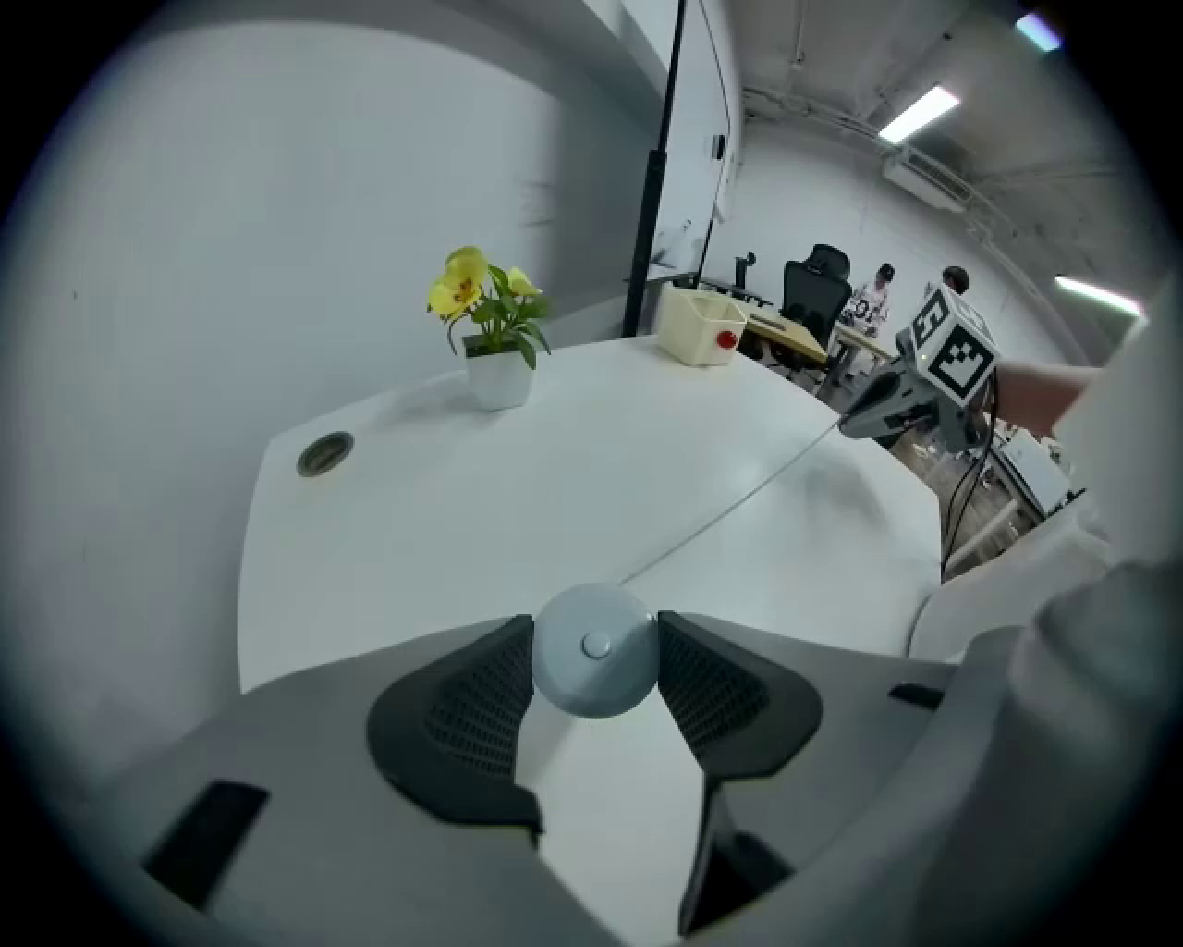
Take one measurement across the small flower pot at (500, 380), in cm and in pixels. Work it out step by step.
Actual span ≈ 6.2 cm
Opposite edges: (467, 375), (530, 366)
Span in pixels = √((530 - 467)² + (375 - 366)²) = 64 px
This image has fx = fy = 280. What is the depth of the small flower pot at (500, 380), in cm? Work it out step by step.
Depth = focal length · actual span / span in pixels = 280 · 6.2 / 64 = 27.1 cm
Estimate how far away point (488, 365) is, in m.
0.247
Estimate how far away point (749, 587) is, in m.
0.182
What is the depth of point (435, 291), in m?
0.188
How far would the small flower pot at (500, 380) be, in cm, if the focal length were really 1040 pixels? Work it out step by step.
Depth = focal length · actual span / span in pixels = 1040 · 6.2 / 64 = 100.8 cm
